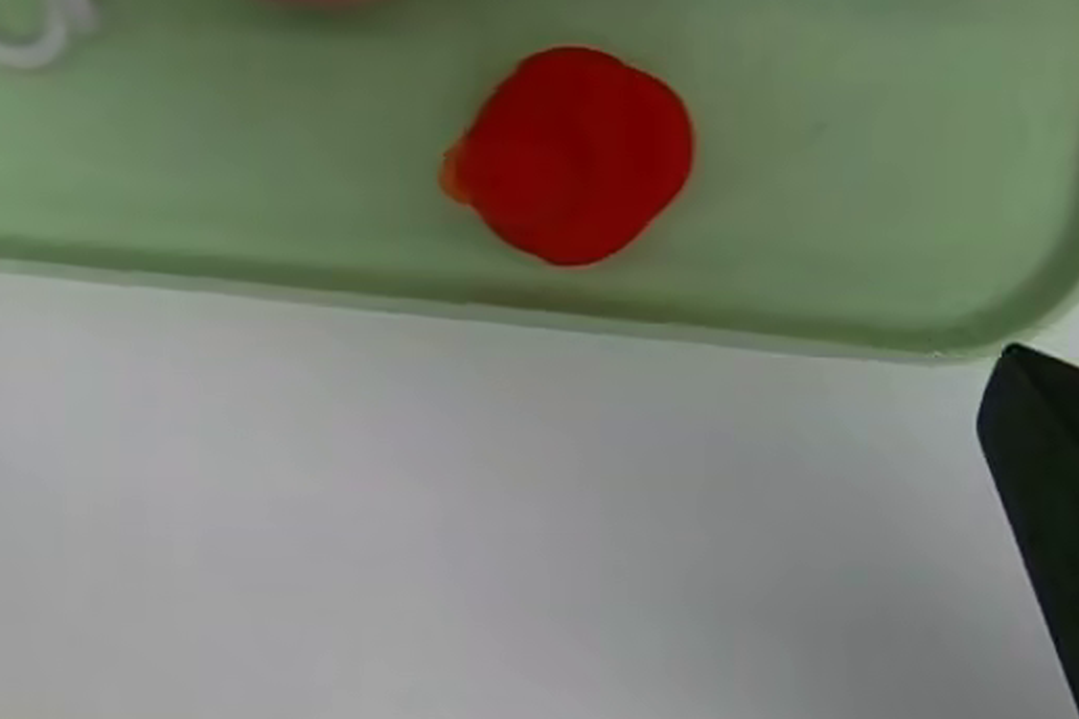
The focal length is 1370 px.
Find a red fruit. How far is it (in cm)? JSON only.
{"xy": [571, 155], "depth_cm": 28.7}
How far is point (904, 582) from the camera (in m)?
0.308
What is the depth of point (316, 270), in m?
0.337
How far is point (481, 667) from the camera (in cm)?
33.9
